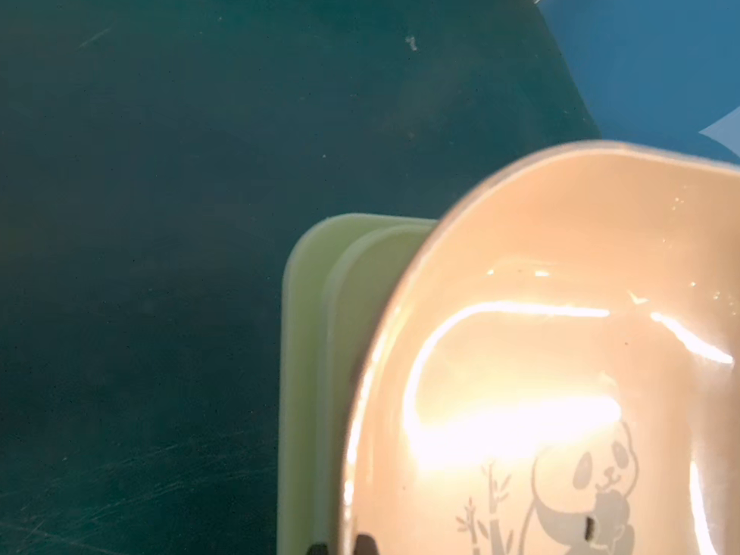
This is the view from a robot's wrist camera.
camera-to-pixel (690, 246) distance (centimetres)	15
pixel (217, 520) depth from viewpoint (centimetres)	21
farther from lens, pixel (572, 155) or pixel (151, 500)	pixel (151, 500)
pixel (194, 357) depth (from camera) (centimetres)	22
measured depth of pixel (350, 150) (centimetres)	33
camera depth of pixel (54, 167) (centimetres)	21
